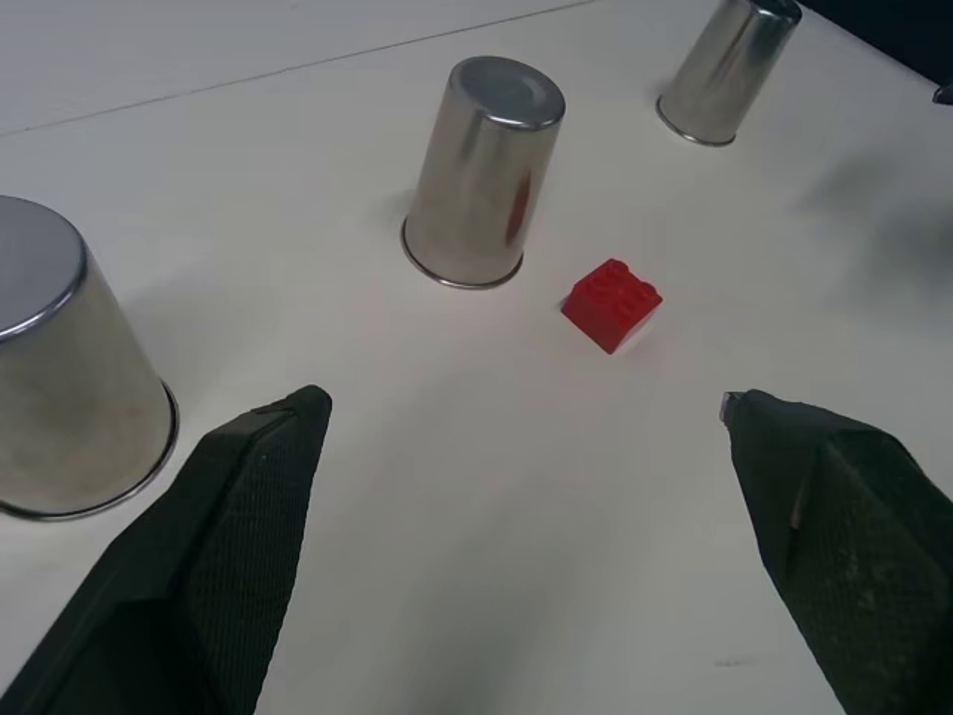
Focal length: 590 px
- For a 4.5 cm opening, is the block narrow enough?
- yep
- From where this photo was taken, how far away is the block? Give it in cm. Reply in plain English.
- 26.1 cm, roughly.
